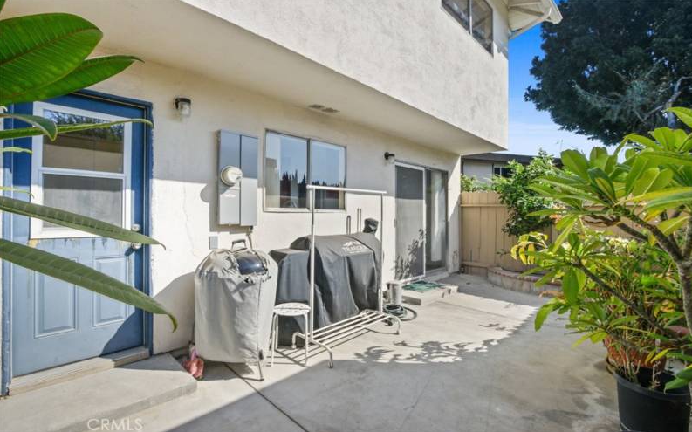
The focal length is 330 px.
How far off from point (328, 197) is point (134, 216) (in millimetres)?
2648

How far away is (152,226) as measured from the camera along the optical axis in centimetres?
335

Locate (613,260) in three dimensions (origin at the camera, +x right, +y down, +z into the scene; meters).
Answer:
(1.79, 0.30, 2.23)

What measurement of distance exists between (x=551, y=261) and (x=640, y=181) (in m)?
0.99

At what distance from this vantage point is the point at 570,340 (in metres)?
4.17

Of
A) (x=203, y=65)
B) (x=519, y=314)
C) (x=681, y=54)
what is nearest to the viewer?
(x=203, y=65)

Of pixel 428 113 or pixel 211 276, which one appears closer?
pixel 211 276

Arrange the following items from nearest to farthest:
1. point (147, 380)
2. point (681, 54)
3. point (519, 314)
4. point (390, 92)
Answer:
1. point (147, 380)
2. point (390, 92)
3. point (519, 314)
4. point (681, 54)

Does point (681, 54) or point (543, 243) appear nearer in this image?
point (543, 243)

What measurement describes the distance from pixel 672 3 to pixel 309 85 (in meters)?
15.0

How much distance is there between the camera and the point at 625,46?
12.5 metres

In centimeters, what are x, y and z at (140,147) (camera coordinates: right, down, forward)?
(-207, -70, 339)

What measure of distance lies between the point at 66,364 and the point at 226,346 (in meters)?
1.38

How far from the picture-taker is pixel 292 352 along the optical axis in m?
3.67

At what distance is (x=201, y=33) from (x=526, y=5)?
25.4ft

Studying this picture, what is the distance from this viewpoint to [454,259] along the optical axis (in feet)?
27.3

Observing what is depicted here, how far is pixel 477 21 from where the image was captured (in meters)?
6.65

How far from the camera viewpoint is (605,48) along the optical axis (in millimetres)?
12502

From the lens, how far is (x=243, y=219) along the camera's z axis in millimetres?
3925

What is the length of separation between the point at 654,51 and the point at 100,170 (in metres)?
16.7

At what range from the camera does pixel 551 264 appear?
6.35ft

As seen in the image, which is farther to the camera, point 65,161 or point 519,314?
point 519,314

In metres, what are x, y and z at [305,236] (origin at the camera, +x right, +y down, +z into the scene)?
(-0.51, 0.26, 4.21)
